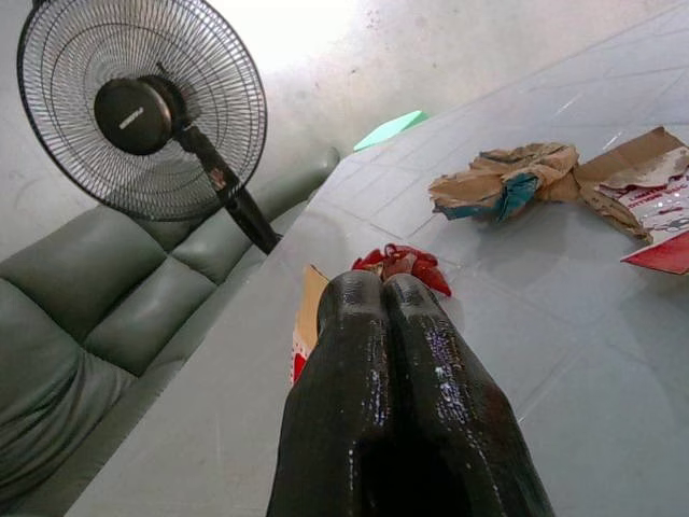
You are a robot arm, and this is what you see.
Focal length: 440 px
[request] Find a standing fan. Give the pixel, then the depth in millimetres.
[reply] (140, 107), 727 millimeters
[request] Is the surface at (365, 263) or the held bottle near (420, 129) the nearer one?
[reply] no held bottle in this image
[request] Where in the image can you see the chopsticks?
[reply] chopsticks not visible
